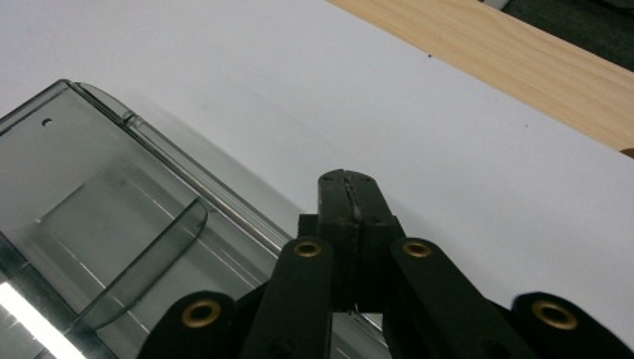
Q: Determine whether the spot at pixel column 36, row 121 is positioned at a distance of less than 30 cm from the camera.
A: Yes
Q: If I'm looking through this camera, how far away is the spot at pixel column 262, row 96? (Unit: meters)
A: I'd say 0.177 m.
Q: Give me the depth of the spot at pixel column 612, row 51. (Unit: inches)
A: Depth: 41.9 in.
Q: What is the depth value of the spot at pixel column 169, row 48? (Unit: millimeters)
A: The spot at pixel column 169, row 48 sits about 190 mm away.
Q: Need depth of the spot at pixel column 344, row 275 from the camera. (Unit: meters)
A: Its depth is about 0.079 m.
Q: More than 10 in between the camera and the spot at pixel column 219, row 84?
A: No
